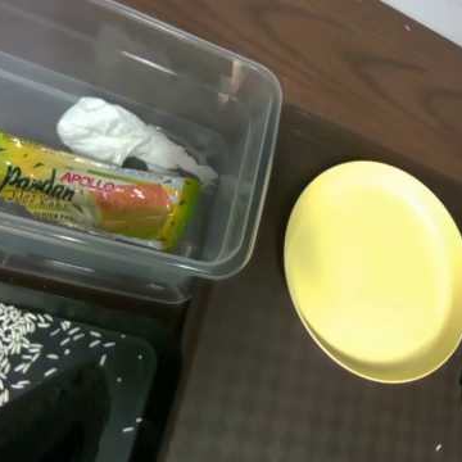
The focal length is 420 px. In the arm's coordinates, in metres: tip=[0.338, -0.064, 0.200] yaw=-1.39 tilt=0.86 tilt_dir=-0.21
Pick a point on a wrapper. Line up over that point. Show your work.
Wrapper: at (80, 190)
Going straight down, the gripper lands at: (154, 370)
Offset right in the image ≈ -0.061 m
Offset up in the image ≈ 0.110 m
Image right, in the arm's axes = (cos(yaw), sin(yaw)) = (cos(-1.39), sin(-1.39)) = (0.180, -0.984)
Image up, in the arm's axes = (-sin(yaw), cos(yaw)) = (0.984, 0.180)
Move = offset right × image right + offset up × image up = -0.061 × (0.180, -0.984) + 0.110 × (0.984, 0.180) = (0.097, 0.080) m
New position = tip + move = (0.338, -0.064) + (0.097, 0.080) = (0.435, 0.016) m
Distance to move = √(0.097² + 0.080²) = 0.126 m
Lined up to begin with (within 0.02 m)? 0.126 ≥ 0.02, so no
